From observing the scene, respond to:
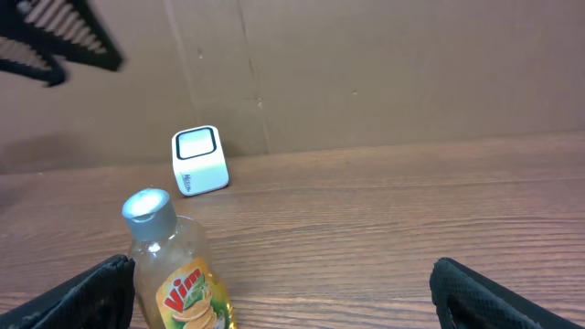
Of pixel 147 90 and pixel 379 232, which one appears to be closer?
pixel 379 232

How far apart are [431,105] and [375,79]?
0.12 meters

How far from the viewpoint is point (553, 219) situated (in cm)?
35.1

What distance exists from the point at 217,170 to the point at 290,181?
131mm

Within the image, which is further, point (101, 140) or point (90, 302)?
point (101, 140)

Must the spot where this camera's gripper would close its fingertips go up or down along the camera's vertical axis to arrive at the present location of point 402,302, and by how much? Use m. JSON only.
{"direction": "down", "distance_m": 0.099}

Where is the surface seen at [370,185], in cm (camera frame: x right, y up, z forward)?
(13.1, -3.5, 48.0)

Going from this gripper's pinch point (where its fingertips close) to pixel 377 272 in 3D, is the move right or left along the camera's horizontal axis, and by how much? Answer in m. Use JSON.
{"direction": "right", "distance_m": 0.095}

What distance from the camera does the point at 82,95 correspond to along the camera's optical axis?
0.67 meters

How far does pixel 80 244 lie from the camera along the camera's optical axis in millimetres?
446

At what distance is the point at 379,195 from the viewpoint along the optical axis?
45.2cm

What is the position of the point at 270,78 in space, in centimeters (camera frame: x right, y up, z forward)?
(-3.9, 16.8, 58.6)

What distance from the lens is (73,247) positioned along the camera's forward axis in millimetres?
444

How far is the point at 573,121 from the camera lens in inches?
21.10

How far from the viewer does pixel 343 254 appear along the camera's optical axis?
35.0 centimetres

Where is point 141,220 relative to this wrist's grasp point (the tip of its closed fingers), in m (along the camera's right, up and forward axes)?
(-0.096, -0.002, 0.097)

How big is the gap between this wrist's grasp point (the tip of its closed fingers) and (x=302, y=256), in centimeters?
27.5

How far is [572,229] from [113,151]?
856 mm

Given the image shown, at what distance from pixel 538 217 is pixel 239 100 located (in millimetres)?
522

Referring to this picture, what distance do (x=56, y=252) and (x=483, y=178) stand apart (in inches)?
25.65

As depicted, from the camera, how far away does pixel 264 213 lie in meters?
0.45

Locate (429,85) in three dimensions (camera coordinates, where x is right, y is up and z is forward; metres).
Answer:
(0.258, 0.144, 0.547)

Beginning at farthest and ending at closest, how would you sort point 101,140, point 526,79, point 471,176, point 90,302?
point 101,140 > point 526,79 > point 471,176 > point 90,302

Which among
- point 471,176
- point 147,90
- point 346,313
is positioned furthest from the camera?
point 147,90

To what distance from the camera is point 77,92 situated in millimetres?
669

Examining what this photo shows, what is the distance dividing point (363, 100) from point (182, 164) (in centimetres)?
35.8

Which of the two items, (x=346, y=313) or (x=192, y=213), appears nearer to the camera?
(x=346, y=313)
